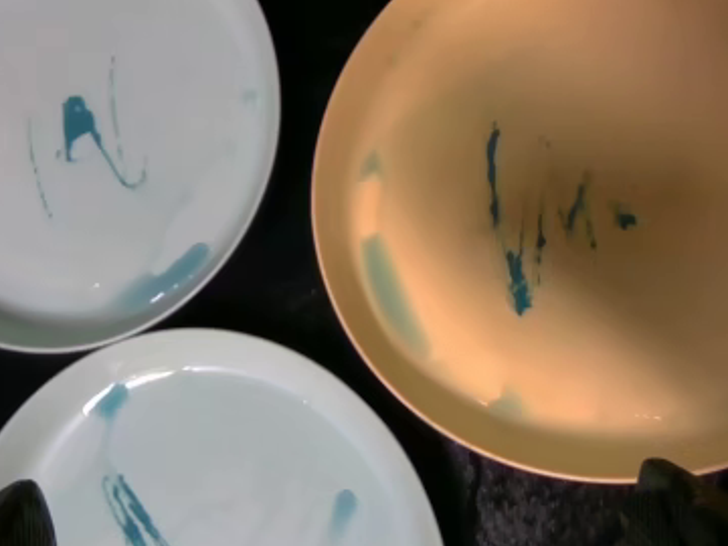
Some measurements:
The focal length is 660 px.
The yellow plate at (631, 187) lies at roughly 0.221m from the camera.
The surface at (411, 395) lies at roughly 0.224m from the camera.
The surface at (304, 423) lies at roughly 0.240m from the camera.
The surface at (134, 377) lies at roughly 0.251m from the camera.
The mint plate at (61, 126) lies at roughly 0.269m from the camera.
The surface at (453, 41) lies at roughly 0.237m from the camera.
